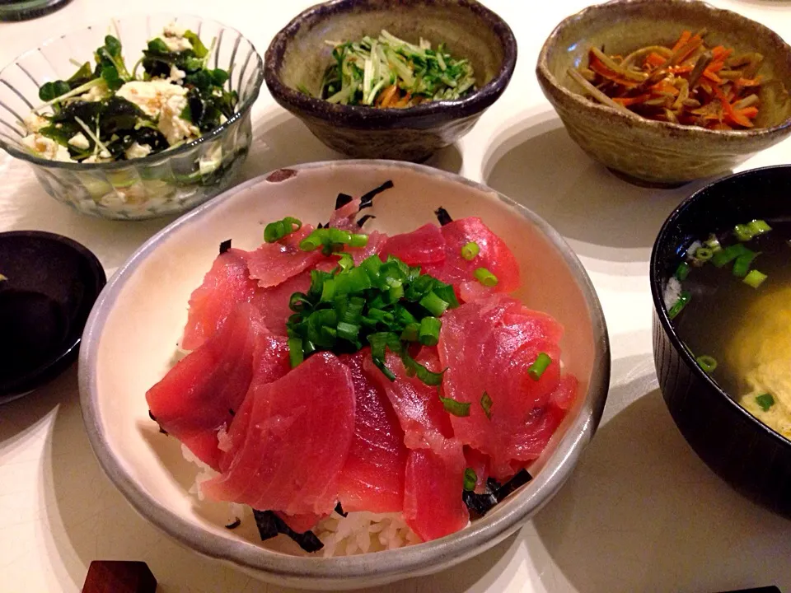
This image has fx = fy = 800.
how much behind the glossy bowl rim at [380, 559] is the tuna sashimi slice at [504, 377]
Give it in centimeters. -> about 3.8 centimeters
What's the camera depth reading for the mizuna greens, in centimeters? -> about 37.1 centimeters
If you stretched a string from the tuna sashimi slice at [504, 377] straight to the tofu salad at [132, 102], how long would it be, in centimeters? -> about 20.2 centimeters
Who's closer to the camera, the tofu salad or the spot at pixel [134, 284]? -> the spot at pixel [134, 284]
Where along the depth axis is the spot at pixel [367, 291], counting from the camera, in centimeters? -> about 26.3 centimeters
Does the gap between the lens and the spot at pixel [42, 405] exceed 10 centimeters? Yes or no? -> yes
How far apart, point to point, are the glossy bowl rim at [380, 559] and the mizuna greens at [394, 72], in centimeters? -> about 23.4 centimeters
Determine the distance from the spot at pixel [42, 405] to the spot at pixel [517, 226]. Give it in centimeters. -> about 18.4 centimeters
